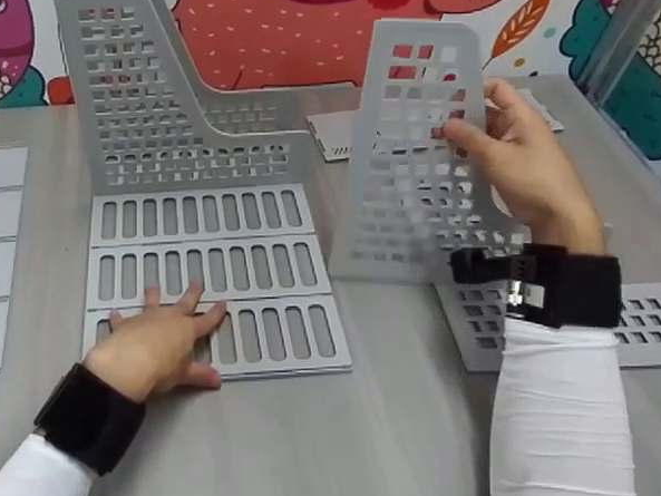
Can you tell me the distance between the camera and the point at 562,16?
869 mm

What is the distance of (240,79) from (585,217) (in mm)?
493

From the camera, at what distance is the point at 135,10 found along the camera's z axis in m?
0.48

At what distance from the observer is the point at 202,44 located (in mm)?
744

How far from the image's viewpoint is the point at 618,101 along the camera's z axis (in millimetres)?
961

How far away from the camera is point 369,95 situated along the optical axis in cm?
51.3

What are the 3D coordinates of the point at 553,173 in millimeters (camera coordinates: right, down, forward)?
(162, -59, 492)

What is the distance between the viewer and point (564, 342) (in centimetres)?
48.2

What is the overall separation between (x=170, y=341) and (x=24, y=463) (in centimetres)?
13.8

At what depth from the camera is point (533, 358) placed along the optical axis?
0.49 m

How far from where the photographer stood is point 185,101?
1.906 ft

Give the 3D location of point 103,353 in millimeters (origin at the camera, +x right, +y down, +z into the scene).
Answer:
(-171, 82, 426)

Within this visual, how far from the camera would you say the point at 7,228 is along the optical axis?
0.61 meters

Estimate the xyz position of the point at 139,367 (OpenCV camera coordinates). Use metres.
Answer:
(-0.144, 0.091, 0.430)
